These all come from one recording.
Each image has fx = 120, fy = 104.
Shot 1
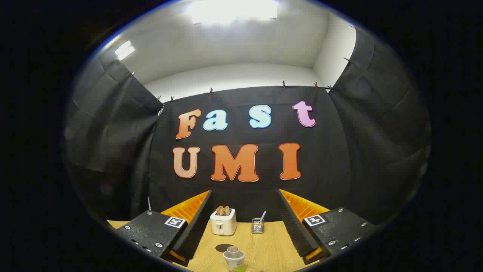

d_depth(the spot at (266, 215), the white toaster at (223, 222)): 20.2 cm
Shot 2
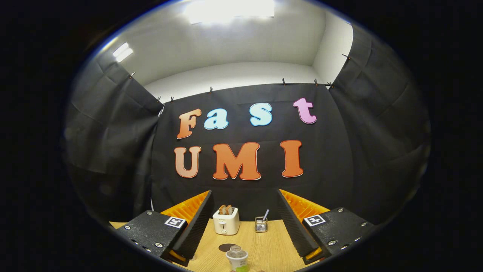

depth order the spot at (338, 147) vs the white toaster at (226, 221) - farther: the spot at (338, 147)
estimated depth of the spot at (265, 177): 81.5 cm
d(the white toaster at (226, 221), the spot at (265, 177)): 43.3 cm
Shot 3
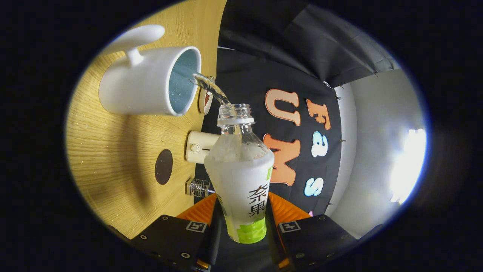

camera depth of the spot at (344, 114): 131.7 cm
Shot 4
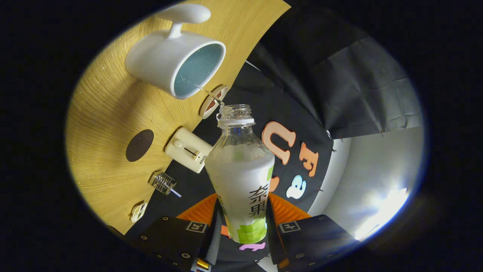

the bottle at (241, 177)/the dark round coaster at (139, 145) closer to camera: the bottle
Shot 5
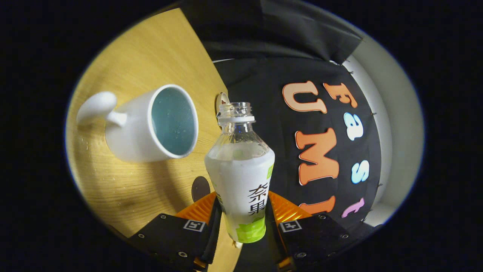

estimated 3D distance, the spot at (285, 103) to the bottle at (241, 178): 78.6 cm
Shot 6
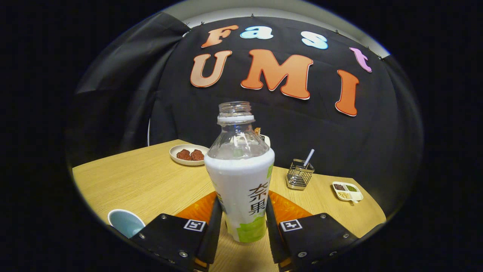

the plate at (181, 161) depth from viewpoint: 37.3 cm
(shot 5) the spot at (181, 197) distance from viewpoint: 17.1 cm
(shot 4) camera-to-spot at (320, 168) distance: 117.2 cm
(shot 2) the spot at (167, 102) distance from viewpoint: 145.5 cm
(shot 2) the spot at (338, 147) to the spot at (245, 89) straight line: 109.7 cm
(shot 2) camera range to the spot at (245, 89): 122.6 cm
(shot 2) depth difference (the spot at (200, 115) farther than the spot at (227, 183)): 33.2 cm
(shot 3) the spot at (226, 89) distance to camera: 75.3 cm
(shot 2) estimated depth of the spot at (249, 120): 102.3 cm
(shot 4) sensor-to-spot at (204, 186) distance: 63.4 cm
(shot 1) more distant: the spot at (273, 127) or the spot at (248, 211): the spot at (273, 127)
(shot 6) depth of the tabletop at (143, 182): 24.3 cm
